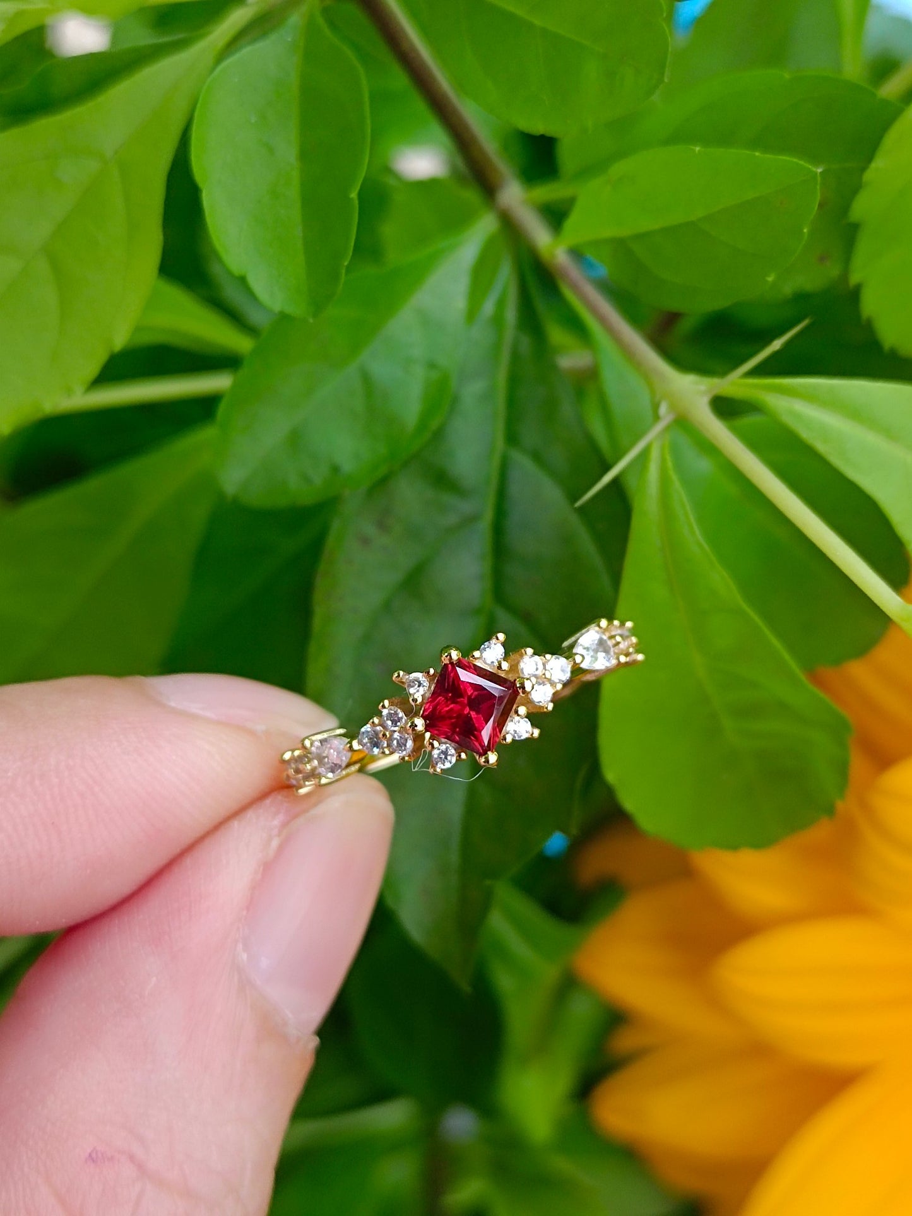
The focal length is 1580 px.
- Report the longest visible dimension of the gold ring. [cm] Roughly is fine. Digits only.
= 2
